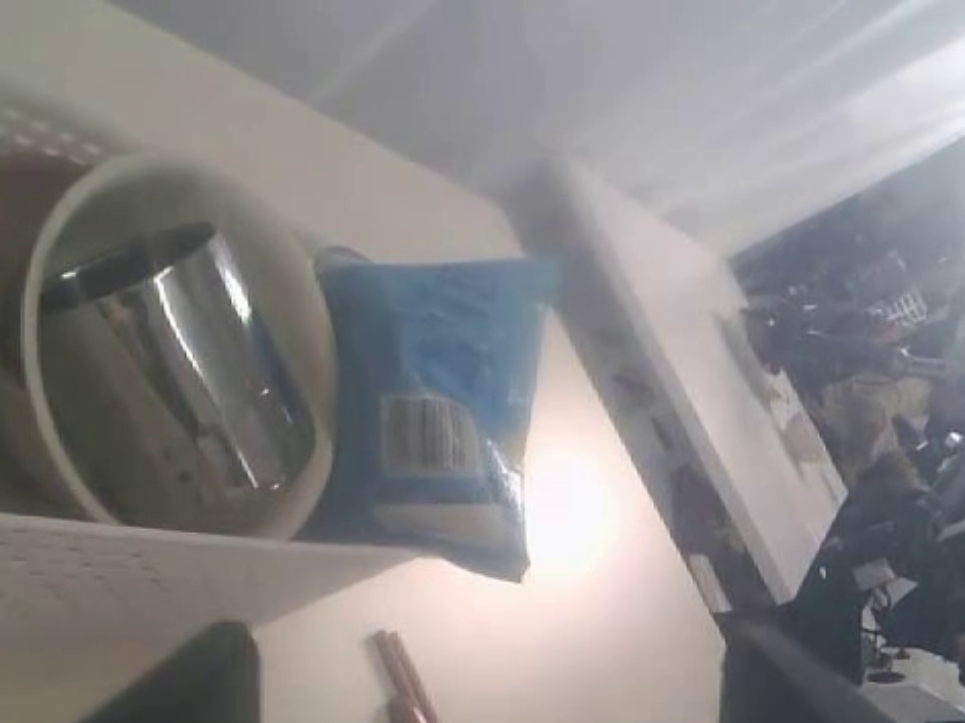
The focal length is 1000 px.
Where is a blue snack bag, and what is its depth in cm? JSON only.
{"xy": [437, 343], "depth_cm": 34.3}
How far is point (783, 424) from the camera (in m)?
2.05
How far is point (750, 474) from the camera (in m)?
1.50
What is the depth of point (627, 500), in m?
0.94
